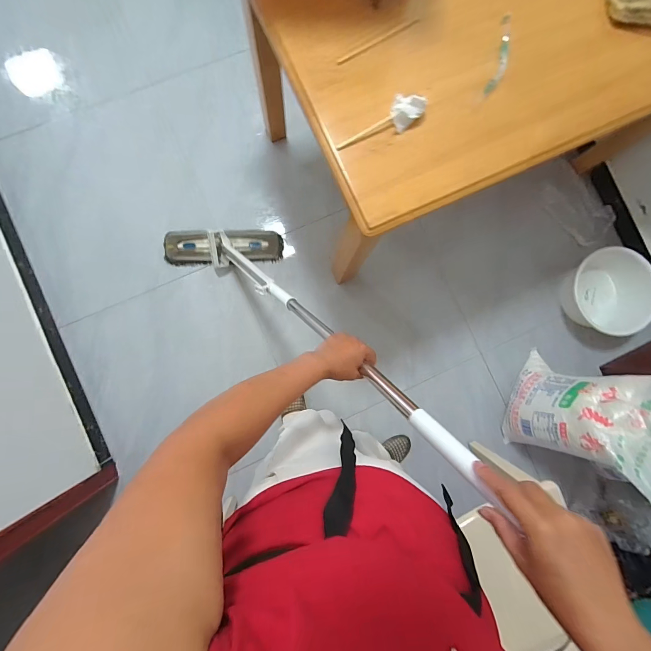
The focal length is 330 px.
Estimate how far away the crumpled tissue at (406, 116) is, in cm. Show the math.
Opposite edges: (400, 94), (400, 133)
Actual size ~ 7.3 cm
Size in the image = 133 - 94 = 39 px
Distance from the camera = focal length * actual size / size in the image = 330 * 7.3 / 39 = 61.8 cm
